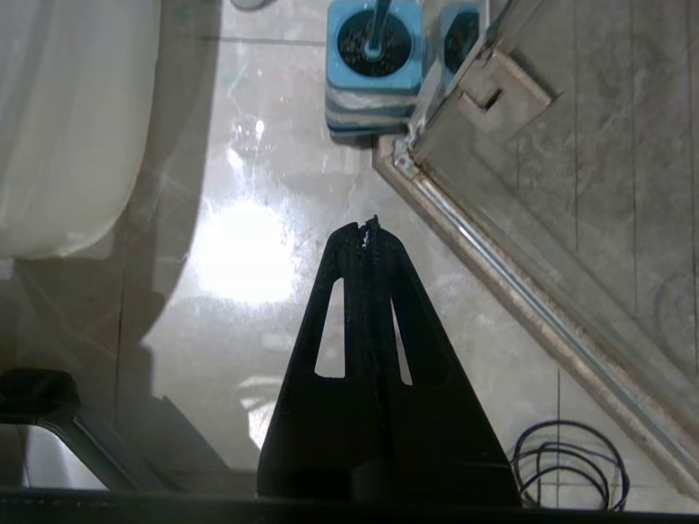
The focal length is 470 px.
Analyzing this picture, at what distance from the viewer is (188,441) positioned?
594 mm

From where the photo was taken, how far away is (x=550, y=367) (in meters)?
0.63

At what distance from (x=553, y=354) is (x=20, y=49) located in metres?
0.65

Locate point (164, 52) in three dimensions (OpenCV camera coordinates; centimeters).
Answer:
(-26.3, -29.7, 64.0)

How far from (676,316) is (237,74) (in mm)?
673

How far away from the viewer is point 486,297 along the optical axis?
640mm

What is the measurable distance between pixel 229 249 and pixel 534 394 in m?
0.45

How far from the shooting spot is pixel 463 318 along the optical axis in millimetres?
634

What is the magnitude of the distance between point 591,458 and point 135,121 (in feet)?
2.47

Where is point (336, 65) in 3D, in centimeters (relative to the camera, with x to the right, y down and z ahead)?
(-1.4, -20.3, 47.8)

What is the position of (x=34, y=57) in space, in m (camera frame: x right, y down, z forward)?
(-0.235, -0.153, 0.327)

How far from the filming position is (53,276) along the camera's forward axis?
602mm

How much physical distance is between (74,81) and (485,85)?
381mm

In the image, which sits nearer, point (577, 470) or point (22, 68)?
point (22, 68)

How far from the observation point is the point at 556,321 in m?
0.60

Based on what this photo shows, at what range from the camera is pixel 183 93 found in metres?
0.64

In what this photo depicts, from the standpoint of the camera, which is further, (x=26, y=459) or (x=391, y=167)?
(x=391, y=167)

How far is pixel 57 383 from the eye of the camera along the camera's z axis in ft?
1.75

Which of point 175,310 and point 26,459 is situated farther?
point 175,310

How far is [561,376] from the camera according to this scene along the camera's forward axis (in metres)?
0.64

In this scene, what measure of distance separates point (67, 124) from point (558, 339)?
0.61 metres
